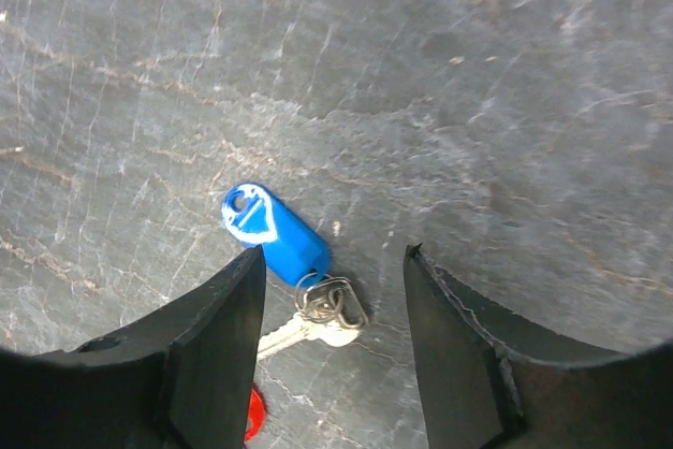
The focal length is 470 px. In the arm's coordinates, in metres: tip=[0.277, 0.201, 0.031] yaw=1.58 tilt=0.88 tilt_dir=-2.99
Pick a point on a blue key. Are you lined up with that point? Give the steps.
Blue key: at (260, 221)
Where the gripper would land if lowered straight down: (346, 247)
Gap right in the image ≈ -0.032 m
Gap up in the image ≈ 0.009 m
Image right, in the arm's axes = (cos(yaw), sin(yaw)) = (cos(1.58), sin(1.58)) = (-0.009, 1.000)
Image up, in the arm's axes = (-sin(yaw), cos(yaw)) = (-1.000, -0.009)
Move = gap right × image right + gap up × image up = -0.032 × (-0.009, 1.000) + 0.009 × (-1.000, -0.009) = (-0.009, -0.032) m
Goal = tip + move = (0.277, 0.201) + (-0.009, -0.032) = (0.268, 0.169) m
Length of the move = √((-0.009)² + (-0.032)²) = 0.033 m
Lined up (within 0.02 m)? 0.033 ≥ 0.02, so no
